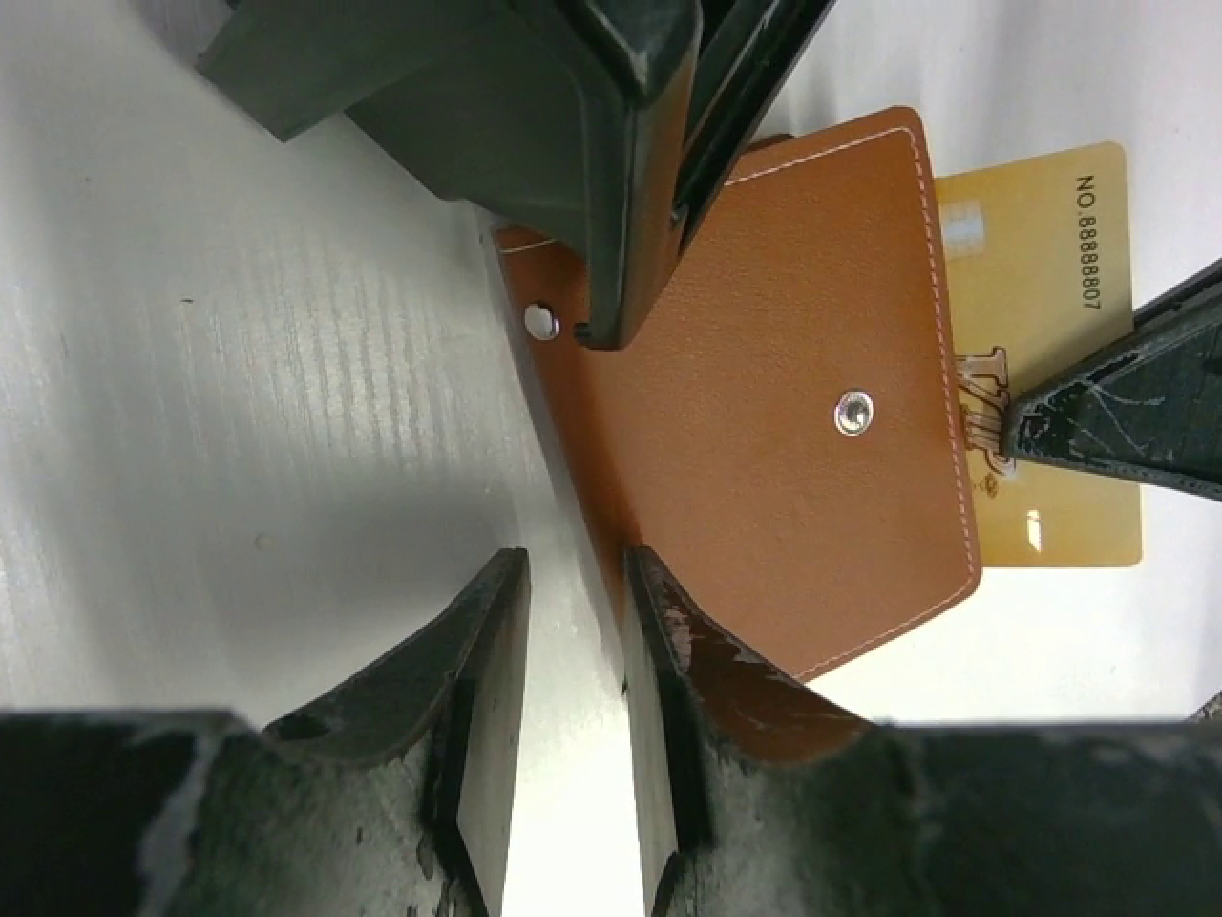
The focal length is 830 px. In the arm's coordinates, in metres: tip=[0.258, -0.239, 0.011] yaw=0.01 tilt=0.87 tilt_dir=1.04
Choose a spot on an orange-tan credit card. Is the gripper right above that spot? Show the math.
Orange-tan credit card: pixel (1037, 211)
Spot straight below the gripper: (553, 555)
Error right in the image ≈ 0.079 m
Error up in the image ≈ 0.063 m
Image right, in the arm's axes = (cos(yaw), sin(yaw)) = (cos(0.01), sin(0.01)) = (1.000, 0.010)
Image up, in the arm's axes = (-sin(yaw), cos(yaw)) = (-0.010, 1.000)
Move = error right · image right + error up · image up = 0.079 · (1.000, 0.010) + 0.063 · (-0.010, 1.000) = (0.078, 0.064) m
Goal = tip + move = (0.258, -0.239) + (0.078, 0.064) = (0.336, -0.175) m
Distance to move = √(0.078² + 0.064²) = 0.101 m
Lined up (within 0.02 m)? 0.101 ≥ 0.02, so no
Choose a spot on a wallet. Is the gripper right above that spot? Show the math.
Wallet: pixel (762, 430)
Spot straight below the gripper: (553, 555)
Error right in the image ≈ 0.034 m
Error up in the image ≈ 0.024 m
Image right, in the arm's axes = (cos(yaw), sin(yaw)) = (cos(0.01), sin(0.01)) = (1.000, 0.010)
Image up, in the arm's axes = (-sin(yaw), cos(yaw)) = (-0.010, 1.000)
Move = error right · image right + error up · image up = 0.034 · (1.000, 0.010) + 0.024 · (-0.010, 1.000) = (0.034, 0.024) m
Goal = tip + move = (0.258, -0.239) + (0.034, 0.024) = (0.292, -0.215) m
Distance to move = √(0.034² + 0.024²) = 0.042 m
Lined up (within 0.02 m)? 0.042 ≥ 0.02, so no
